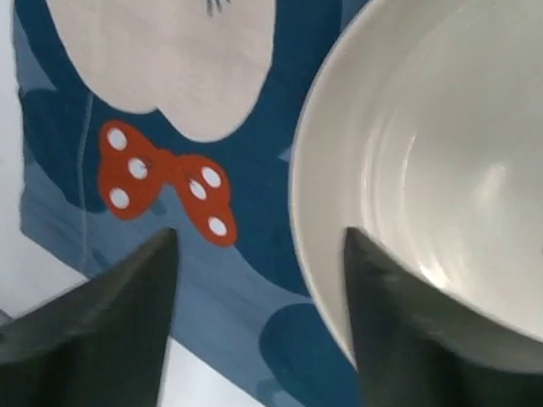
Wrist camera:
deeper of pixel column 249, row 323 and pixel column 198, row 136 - pixel column 249, row 323
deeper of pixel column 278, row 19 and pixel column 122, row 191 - pixel column 122, row 191
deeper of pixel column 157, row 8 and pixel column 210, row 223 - pixel column 210, row 223
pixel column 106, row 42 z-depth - 0.218 m
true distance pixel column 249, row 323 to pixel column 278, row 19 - 0.153 m
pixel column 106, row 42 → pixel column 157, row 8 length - 0.035 m
